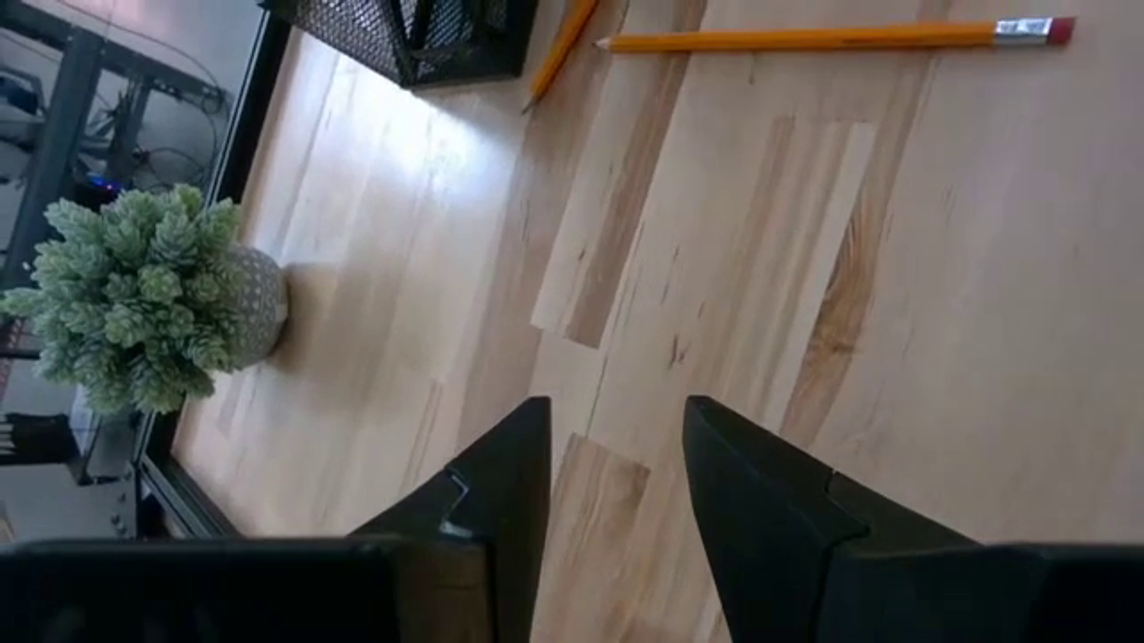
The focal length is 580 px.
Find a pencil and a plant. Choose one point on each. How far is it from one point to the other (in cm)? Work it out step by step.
Pencil: pixel (1019, 29), depth ~ 18.1 cm
Plant: pixel (129, 311), depth ~ 32.7 cm
Gap across the image ~ 40.4 cm
Depth gap = 32.7 - 18.1 = 14.6 cm
Distance = sqrt(gap across the image**2 + depth gap**2) = sqrt(40.4**2 + 14.6**2) = 43.0 cm
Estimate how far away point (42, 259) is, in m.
0.330
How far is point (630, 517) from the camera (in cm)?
23.8
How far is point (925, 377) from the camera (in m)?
0.185
